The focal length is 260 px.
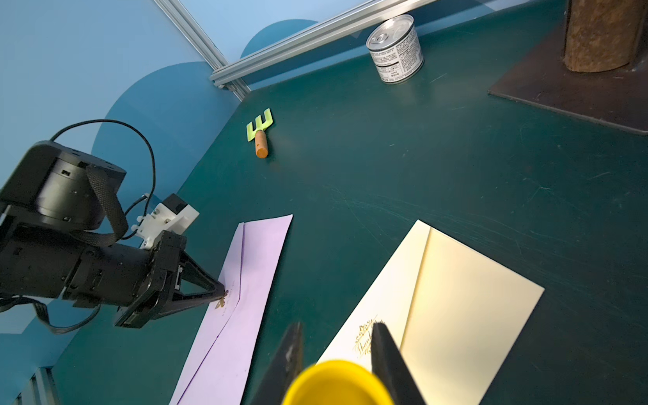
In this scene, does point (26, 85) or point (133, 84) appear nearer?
point (26, 85)

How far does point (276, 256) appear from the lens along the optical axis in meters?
0.36

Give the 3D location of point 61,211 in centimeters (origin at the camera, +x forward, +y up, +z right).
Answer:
(22.9, -0.7, -22.4)

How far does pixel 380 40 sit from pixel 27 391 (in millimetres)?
832

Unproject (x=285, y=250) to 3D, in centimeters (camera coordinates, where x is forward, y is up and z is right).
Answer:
(35.5, -5.9, -5.1)

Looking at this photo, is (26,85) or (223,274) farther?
(26,85)

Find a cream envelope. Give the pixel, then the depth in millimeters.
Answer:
(461, 306), 215 millimeters

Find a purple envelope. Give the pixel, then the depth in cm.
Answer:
(246, 297), 34.4 cm

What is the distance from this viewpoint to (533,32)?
0.34 m

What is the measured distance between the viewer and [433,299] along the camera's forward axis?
9.00 inches

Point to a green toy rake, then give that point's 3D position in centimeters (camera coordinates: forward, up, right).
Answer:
(261, 132), at (56.4, 14.3, -13.5)

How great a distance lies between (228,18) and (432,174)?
634 mm

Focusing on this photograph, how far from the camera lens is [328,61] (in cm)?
59.8

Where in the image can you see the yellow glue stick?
(337,402)

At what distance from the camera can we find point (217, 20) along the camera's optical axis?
654mm

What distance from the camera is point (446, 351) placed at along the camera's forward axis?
204 mm

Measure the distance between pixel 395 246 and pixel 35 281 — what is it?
0.32m

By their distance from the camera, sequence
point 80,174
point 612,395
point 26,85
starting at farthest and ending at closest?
point 26,85
point 80,174
point 612,395

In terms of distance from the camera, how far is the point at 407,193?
0.30m

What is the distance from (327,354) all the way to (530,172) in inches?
9.85

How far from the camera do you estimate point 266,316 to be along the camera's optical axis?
31.3 cm

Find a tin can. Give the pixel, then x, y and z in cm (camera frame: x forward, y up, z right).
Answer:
(396, 49), at (39.6, 22.2, 11.3)
